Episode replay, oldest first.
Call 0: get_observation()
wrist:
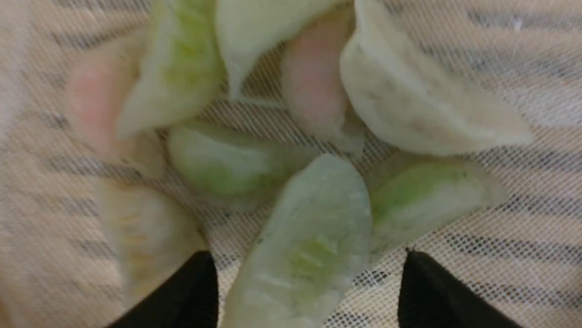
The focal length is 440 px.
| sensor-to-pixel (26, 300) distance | 14 cm. |
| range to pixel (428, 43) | 12 cm. |
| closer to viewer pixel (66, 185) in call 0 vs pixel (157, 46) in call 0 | Pixel (157, 46) in call 0. |
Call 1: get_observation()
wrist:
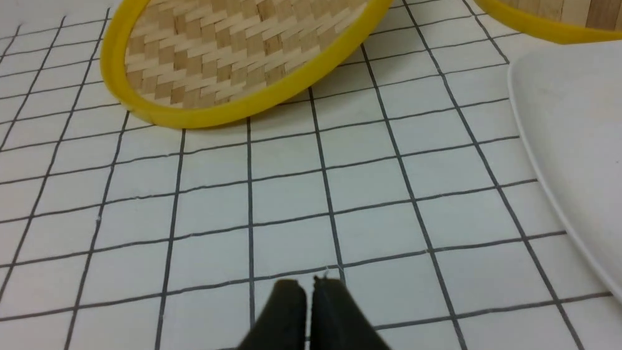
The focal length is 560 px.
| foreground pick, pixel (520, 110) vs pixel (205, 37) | Pixel (520, 110). |
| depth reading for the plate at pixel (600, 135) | 34 cm. |
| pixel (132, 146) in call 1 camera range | 38 cm. |
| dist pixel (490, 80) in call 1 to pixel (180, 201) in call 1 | 23 cm. |
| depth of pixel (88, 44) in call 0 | 13 cm. |
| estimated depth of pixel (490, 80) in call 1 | 40 cm. |
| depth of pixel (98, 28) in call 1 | 52 cm. |
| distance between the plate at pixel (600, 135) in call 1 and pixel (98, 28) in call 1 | 42 cm. |
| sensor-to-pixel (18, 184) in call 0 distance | 14 cm. |
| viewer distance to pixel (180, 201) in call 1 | 34 cm. |
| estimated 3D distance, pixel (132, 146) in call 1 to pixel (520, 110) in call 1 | 25 cm. |
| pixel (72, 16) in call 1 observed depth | 54 cm. |
